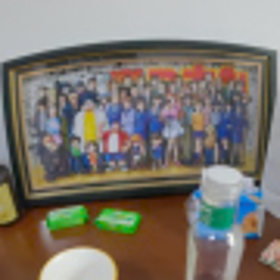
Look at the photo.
between the spot at pixel <104, 85> and the spot at pixel <166, 250> which is further from camera
spot at pixel <104, 85>
what depth is the spot at pixel <113, 57> at
Measure in centimetres. Leave out the unit.
55.8
what is distance between the spot at pixel <185, 266> and the spot at pixel <104, 85>
Measure in centimetres. Leave out the unit.
39.0
If you stretched a string from the spot at pixel <266, 272> straight to the spot at pixel <185, 169>, how long would it be? Measure in centimetres. Leave out the unit.
29.1
Estimate the distance that separates the spot at pixel <166, 250> and the spot at pixel <113, 57>. Measure in centimetres. Leave out the unit.
39.9
From the camera's point of view, which is nearer: the spot at pixel <266, 272> or the spot at pixel <185, 169>?
spot at pixel <266, 272>
